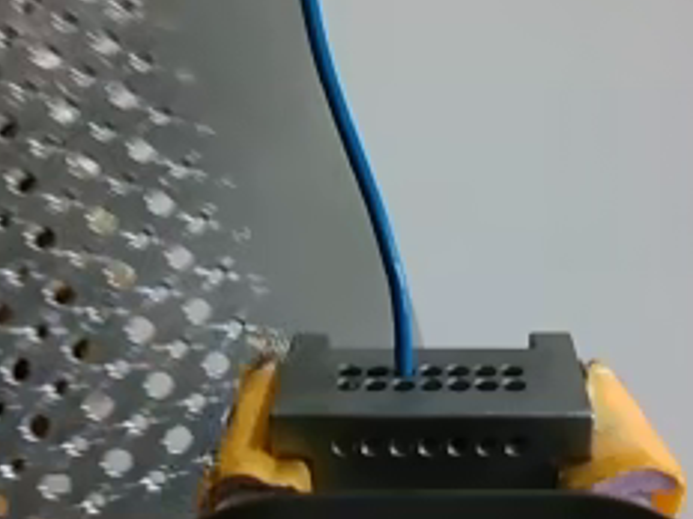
Question: Depth estimate for the spot at (473, 317), please. Measure in cm. Format: JSON
Answer: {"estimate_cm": 35.4}

Question: Kindly provide the distance between the spot at (422, 132) and the spot at (7, 168). Measure in cm. Format: JSON
Answer: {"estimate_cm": 15.2}

Question: Say the depth of the spot at (518, 299). Measure in cm. Format: JSON
Answer: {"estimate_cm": 35.8}

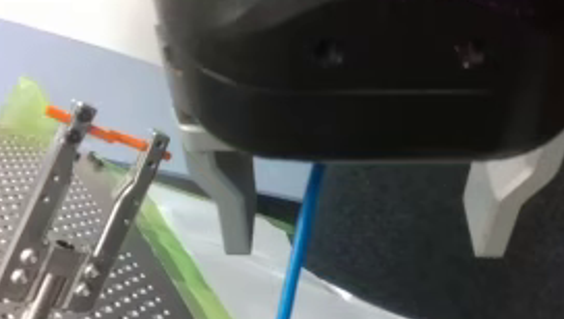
Question: Depth estimate for the orange pin @ (115, 135), please. Measure in cm. Format: JSON
Answer: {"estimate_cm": 19.8}

Question: Kindly provide the distance between the spot at (409, 181) and the orange pin @ (115, 135). Measure in cm. Format: JSON
Answer: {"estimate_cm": 68.4}

Question: Say the depth of the spot at (187, 262). Measure in cm. Format: JSON
Answer: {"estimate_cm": 61.4}

